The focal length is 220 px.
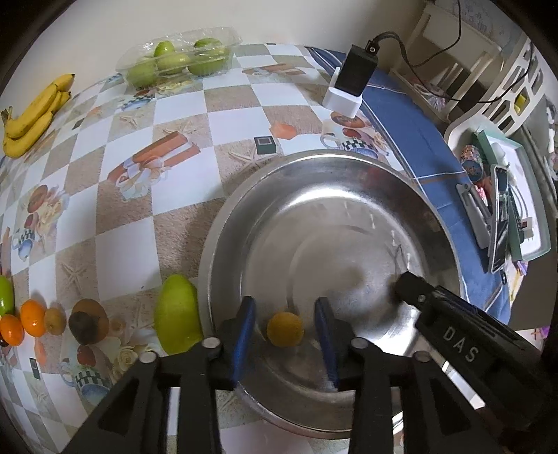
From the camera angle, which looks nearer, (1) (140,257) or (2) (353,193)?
(1) (140,257)

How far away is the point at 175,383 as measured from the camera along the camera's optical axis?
0.062 metres

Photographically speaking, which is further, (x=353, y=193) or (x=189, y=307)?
(x=353, y=193)

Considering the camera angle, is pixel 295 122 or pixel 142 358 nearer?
pixel 142 358

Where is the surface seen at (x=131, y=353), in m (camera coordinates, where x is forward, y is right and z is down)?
(0.122, -0.119, 0.085)

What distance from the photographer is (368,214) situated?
196mm

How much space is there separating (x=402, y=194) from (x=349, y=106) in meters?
0.145

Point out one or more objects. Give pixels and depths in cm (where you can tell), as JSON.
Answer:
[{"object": "wide stainless-steel bowl", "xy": [348, 182], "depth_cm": 19.0}, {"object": "small oranges", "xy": [31, 318]}, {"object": "counter", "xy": [122, 223], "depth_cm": 15.2}, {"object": "green mango-shaped fruit", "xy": [178, 314], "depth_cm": 11.1}, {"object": "small round yellow-orange fruit", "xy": [284, 329], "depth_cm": 13.4}]

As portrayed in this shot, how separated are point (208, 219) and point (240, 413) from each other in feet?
0.519

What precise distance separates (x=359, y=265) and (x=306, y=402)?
12.1cm

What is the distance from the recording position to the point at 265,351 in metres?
0.144

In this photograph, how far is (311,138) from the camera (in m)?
0.218

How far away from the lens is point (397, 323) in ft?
0.554

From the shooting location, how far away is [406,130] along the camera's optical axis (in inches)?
10.73

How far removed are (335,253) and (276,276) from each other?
0.055 m

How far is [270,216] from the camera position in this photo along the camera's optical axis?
0.173m

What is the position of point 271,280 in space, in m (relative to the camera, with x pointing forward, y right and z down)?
(0.162, -0.008, 0.026)

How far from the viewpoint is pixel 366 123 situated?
0.253 meters
